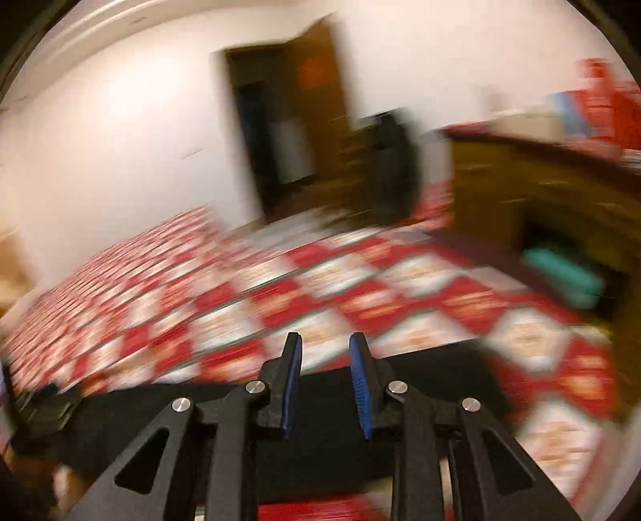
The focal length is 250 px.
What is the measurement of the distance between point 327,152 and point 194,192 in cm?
147.4

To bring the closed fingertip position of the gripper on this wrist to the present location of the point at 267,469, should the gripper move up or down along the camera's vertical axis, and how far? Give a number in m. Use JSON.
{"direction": "down", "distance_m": 0.134}

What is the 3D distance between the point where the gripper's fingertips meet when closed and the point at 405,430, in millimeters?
76

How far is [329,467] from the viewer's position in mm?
162

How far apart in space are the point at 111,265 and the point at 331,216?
2021 millimetres

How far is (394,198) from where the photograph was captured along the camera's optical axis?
5.604 feet

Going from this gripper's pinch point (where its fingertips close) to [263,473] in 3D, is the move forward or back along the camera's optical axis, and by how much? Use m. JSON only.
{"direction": "forward", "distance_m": 0.033}

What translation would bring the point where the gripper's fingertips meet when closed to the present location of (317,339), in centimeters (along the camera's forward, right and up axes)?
(17.2, -0.7, -4.3)

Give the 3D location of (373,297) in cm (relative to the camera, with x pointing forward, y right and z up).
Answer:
(34.9, 7.3, -3.1)

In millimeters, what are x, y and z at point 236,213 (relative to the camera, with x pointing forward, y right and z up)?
(2649, -974, 710)

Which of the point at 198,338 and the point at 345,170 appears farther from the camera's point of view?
the point at 345,170

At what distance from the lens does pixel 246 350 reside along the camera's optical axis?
30.2cm

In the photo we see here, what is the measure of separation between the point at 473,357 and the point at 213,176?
9.051 feet

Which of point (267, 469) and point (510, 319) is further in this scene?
point (510, 319)

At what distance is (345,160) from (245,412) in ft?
7.18

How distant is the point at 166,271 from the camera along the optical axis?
587 mm

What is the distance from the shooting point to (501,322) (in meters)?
0.24

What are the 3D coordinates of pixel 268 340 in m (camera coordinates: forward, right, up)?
(0.314, -0.071, -0.085)

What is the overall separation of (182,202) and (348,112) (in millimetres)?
1891

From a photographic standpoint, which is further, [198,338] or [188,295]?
[188,295]

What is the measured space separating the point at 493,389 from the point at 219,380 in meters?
0.30

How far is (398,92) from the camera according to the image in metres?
1.37

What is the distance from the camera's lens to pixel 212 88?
6.348 ft

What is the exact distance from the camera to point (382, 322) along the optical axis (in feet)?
1.00

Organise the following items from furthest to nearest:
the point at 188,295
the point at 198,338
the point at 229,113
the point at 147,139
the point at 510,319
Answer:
the point at 229,113, the point at 147,139, the point at 188,295, the point at 198,338, the point at 510,319

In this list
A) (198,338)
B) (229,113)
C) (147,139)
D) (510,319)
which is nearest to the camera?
(510,319)

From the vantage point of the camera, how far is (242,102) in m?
2.64
